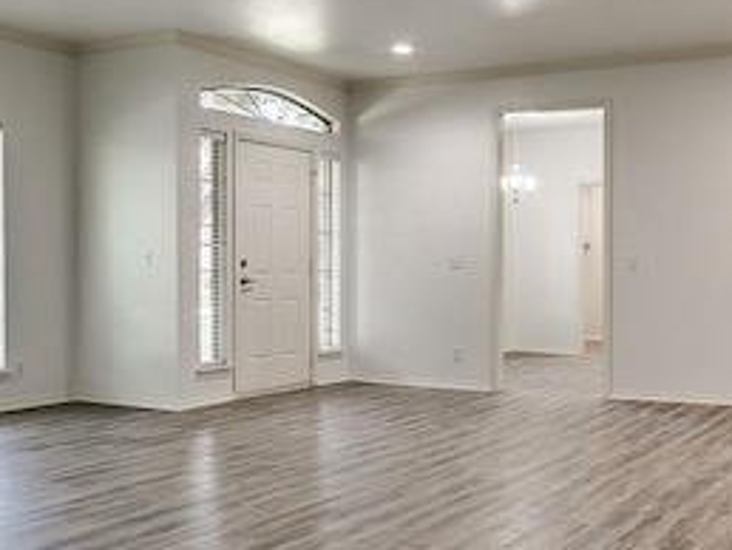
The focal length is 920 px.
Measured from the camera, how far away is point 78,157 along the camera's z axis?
25.2ft

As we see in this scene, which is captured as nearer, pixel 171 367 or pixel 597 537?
pixel 597 537

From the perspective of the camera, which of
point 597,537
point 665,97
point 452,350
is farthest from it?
point 452,350

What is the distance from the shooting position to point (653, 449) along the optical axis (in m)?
5.14

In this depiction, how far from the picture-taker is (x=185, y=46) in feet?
23.3

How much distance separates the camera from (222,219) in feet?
24.6

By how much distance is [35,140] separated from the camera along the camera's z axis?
7.45 m

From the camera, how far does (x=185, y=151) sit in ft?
23.3

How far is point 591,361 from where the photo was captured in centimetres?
1022

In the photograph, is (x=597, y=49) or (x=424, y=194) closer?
(x=597, y=49)

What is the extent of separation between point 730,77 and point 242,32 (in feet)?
12.0

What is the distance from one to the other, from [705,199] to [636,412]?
172 centimetres

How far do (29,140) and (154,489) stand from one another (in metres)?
3.70

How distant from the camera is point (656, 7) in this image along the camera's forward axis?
5.67 metres

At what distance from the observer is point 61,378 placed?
25.1 feet

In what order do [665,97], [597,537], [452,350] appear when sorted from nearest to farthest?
[597,537] → [665,97] → [452,350]

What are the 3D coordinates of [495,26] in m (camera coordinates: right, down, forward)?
(0.93, -1.74, 6.37)

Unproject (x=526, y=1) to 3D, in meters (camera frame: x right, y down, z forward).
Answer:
(1.03, -1.73, 5.71)

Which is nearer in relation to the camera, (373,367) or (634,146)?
(634,146)

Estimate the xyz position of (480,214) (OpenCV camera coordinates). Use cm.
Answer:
(102, -53, 787)

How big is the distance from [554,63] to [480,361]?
2605mm

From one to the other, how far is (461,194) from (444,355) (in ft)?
4.72

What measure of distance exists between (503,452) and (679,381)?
2.29 m
